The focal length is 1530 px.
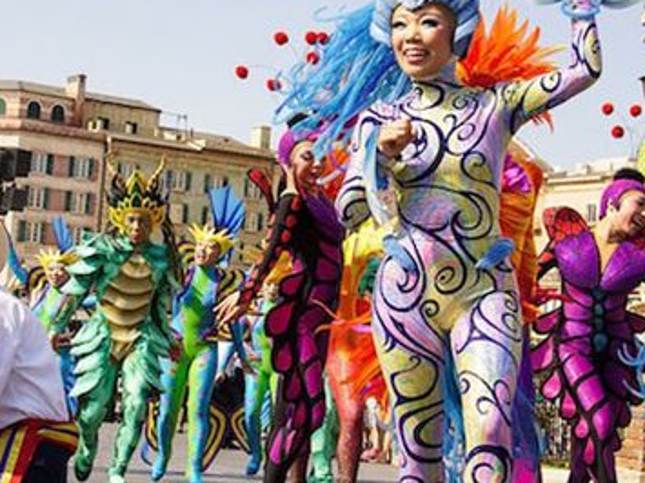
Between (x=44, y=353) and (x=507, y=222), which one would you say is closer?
(x=44, y=353)

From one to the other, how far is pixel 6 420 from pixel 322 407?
11.0 feet

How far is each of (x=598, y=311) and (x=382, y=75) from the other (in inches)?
90.0

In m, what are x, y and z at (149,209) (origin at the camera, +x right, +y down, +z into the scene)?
(-1.21, -0.22, 10.73)

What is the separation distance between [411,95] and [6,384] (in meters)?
1.74

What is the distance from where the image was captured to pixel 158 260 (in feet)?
35.1

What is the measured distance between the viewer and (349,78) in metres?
6.10

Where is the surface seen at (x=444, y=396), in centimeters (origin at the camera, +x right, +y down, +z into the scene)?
(41, 52, 514)

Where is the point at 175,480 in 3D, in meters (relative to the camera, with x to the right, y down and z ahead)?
(-1.20, 1.95, 12.45)

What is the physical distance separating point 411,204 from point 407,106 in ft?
1.24

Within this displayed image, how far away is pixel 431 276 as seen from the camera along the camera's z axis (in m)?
5.03

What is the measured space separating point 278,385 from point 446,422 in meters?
2.68

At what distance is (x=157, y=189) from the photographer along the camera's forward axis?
35.8 feet

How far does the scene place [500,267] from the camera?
5.04 metres

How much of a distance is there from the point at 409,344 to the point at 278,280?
10.2ft

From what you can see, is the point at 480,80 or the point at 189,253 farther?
the point at 189,253

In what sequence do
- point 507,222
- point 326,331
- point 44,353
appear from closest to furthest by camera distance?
point 44,353 → point 507,222 → point 326,331

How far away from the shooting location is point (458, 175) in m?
5.10

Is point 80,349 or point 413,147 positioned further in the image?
point 80,349

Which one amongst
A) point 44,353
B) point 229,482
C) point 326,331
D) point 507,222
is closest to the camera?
point 44,353

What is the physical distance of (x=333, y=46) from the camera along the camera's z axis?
6.18 m

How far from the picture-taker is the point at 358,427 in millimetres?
8102

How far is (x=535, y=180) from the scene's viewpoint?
648 centimetres
